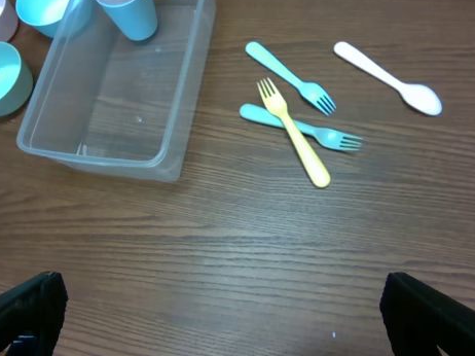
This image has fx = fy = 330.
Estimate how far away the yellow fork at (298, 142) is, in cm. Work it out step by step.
Actual size: about 16.7 cm
Edge pixels: (261, 80), (326, 187)
Apparent size = sqrt((326 - 261)^2 + (187 - 80)^2) = 125 px
Depth = focal length * actual size / apparent size = 330 * 16.7 / 125 = 44.1 cm
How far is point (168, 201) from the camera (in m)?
0.435
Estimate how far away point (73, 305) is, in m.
0.411
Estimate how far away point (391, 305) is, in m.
0.089
